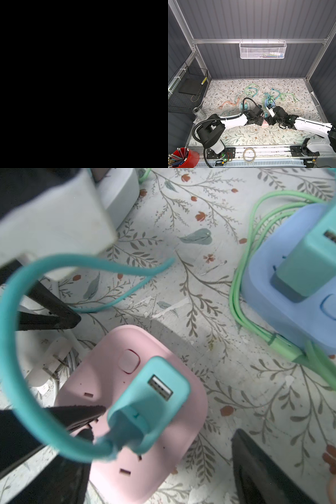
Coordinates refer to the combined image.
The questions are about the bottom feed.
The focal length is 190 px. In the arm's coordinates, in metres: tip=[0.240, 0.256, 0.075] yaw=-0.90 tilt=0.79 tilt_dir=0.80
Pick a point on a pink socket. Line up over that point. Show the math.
Pink socket: at (152, 458)
Going straight down, the gripper lands at: (160, 439)
Offset right in the picture ≈ -0.009 m
Offset up in the picture ≈ -0.017 m
Picture right, in the arm's axes = (cos(yaw), sin(yaw)) = (cos(-0.90), sin(-0.90)) = (0.622, -0.783)
Picture up, in the arm's axes = (-sin(yaw), cos(yaw)) = (0.783, 0.622)
Move = offset right × picture right + offset up × picture up = -0.009 × (0.622, -0.783) + (-0.017) × (0.783, 0.622) = (-0.019, -0.004) m
Goal = tip + move = (0.240, 0.256) + (-0.019, -0.004) = (0.221, 0.252) m
Length of the move = √((-0.019)² + (-0.004)²) = 0.019 m
Lined up before the move (within 0.02 m)? 0.019 < 0.02, so yes
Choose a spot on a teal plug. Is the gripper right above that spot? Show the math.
Teal plug: at (152, 398)
Going straight down, the gripper lands at: (160, 439)
Offset right in the picture ≈ -0.001 m
Offset up in the picture ≈ 0.019 m
Picture right, in the arm's axes = (cos(yaw), sin(yaw)) = (cos(-0.90), sin(-0.90)) = (0.622, -0.783)
Picture up, in the arm's axes = (-sin(yaw), cos(yaw)) = (0.783, 0.622)
Move = offset right × picture right + offset up × picture up = -0.001 × (0.622, -0.783) + 0.019 × (0.783, 0.622) = (0.014, 0.013) m
Goal = tip + move = (0.240, 0.256) + (0.014, 0.013) = (0.254, 0.269) m
Length of the move = √(0.014² + 0.013²) = 0.019 m
Lined up (within 0.02 m)? 0.019 < 0.02, so yes
